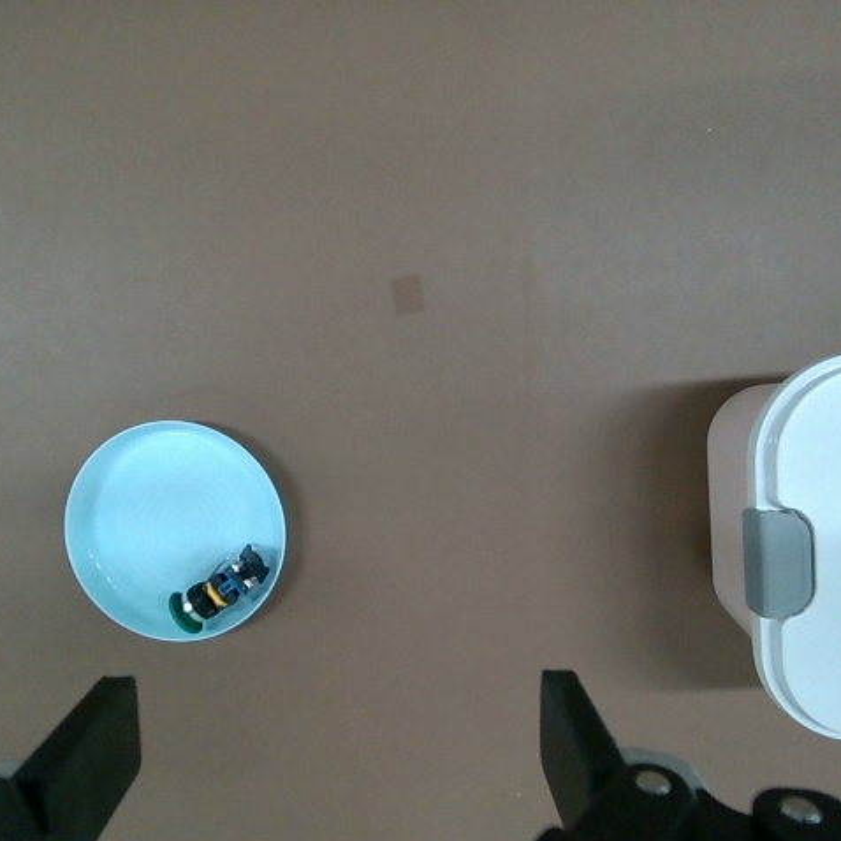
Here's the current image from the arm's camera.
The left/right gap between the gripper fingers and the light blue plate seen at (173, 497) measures 17.0 centimeters left.
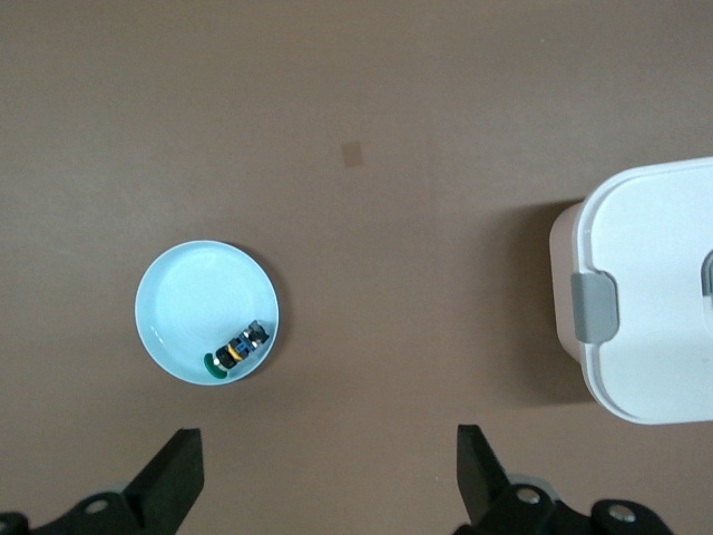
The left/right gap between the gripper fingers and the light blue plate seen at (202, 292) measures 19.5 centimeters left.
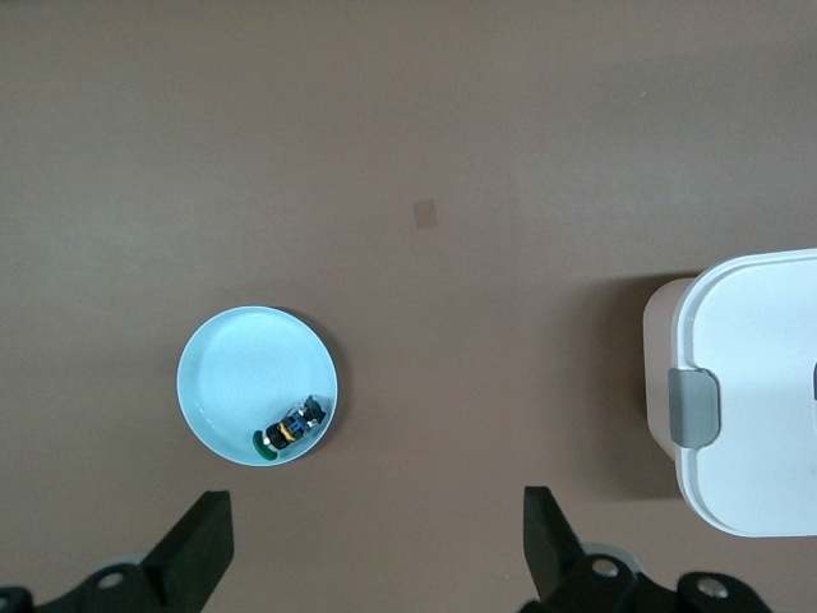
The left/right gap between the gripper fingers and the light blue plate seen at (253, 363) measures 17.5 centimeters left.
